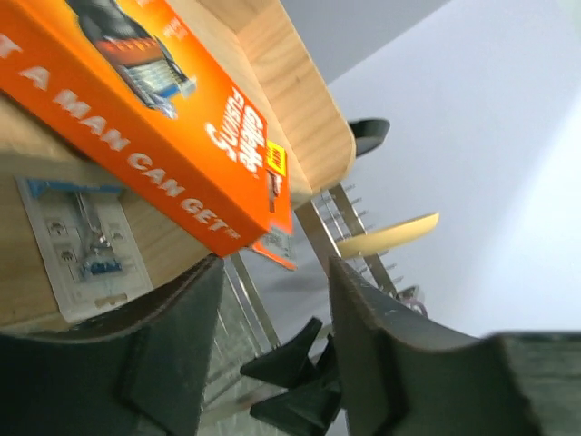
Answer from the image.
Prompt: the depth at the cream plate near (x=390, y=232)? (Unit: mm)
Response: 493 mm.

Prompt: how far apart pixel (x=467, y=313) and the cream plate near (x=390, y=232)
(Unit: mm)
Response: 392 mm.

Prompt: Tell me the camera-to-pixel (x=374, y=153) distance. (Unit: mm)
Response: 799 mm.

